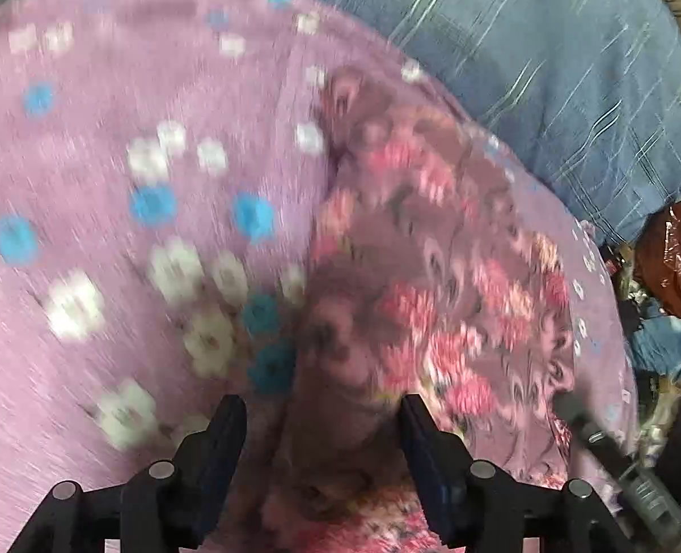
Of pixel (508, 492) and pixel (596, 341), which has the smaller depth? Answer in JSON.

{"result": "pixel (508, 492)"}

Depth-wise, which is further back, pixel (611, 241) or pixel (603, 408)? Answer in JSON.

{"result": "pixel (611, 241)"}

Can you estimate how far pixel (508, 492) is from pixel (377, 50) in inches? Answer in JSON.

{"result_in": 14.7}

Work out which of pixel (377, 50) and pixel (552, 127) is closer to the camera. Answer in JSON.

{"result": "pixel (377, 50)"}

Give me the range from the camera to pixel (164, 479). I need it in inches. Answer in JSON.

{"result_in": 2.5}

